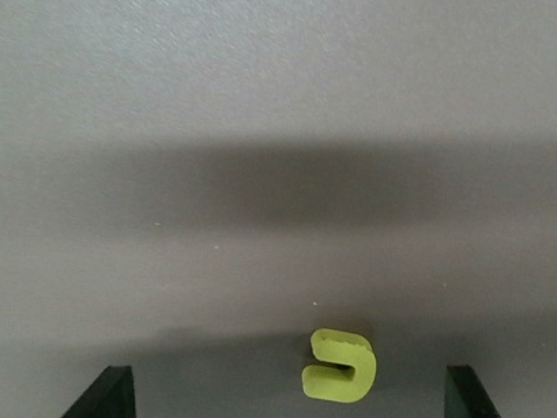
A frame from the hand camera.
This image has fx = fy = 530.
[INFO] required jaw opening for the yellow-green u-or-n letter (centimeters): 2.3
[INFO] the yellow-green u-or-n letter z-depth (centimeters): 19.1
